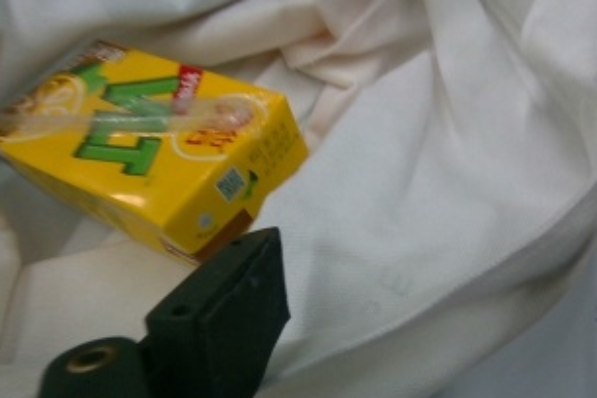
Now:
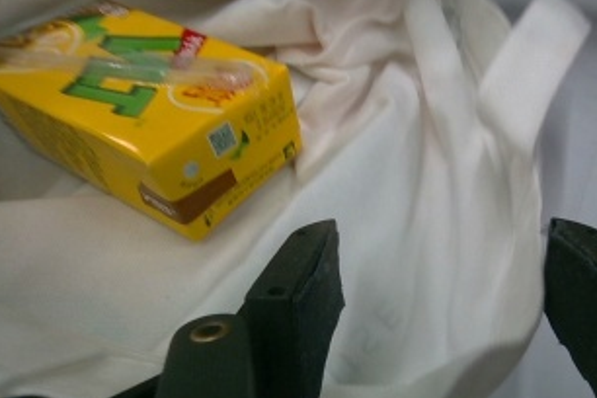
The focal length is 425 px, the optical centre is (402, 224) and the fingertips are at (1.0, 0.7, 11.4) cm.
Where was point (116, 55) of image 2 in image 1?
[118, 106]
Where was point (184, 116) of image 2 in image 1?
[189, 167]
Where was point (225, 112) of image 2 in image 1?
[229, 157]
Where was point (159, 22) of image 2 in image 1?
[154, 60]
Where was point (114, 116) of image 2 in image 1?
[124, 176]
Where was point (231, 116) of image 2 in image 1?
[235, 159]
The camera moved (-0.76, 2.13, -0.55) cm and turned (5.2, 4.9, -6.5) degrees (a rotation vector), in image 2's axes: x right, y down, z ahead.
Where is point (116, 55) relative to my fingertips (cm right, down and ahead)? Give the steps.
Same point in image 1: (118, 106)
Lens distortion: small
Without the rotation = (118, 106) rotated by (-5.2, -4.9, 6.5) degrees = (84, 106)
Parallax in y = 106 - 55 = 51 px
Pixels from centre = 106 - 224 = -118 px
Depth = (focal length * move down - pixels from centre * move ahead) / parallax = (425 * 2.13 - (-118) * (-0.55)) / 51 = (905.25 - 64.9) / 51 = 840.35 / 51 = 16.5 cm
Right of the camera: about -11.2 cm
Down from the camera: about -6.7 cm
Offset = (right, down, depth) - fingertips = (-11.2, -6.7, 16.5) - (1.0, 0.7, 11.4) = (-12.2, -7.4, 5.1) cm
If I closed now, would that point be between the fingertips? no
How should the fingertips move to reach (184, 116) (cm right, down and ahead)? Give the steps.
Same point in image 1: (189, 167)
Lens distortion: small
Without the rotation = (189, 167) rotated by (-5.2, -4.9, 6.5) degrees = (150, 177)
Parallax in y = 177 - 116 = 61 px
Pixels from centre = 177 - 224 = -47 px
Depth = (focal length * move down - pixels from centre * move ahead) / parallax = (425 * 2.13 - (-47) * (-0.55)) / 61 = (905.25 - 25.85) / 61 = 879.4 / 61 = 14.4 cm
Right of the camera = (x - centre x) * depth / focal length = (184 - 402) * 14.4 / 425 = -7.4 cm
Down from the camera = (y - centre y) * depth / focal length = (116 - 224) * 14.4 / 425 = -3.7 cm
Offset = (right, down, depth) - fingertips = (-7.4, -3.7, 14.4) - (1.0, 0.7, 11.4) = (-8.4, -4.4, 3.0) cm
If I closed now, would that point be between the fingertips? no
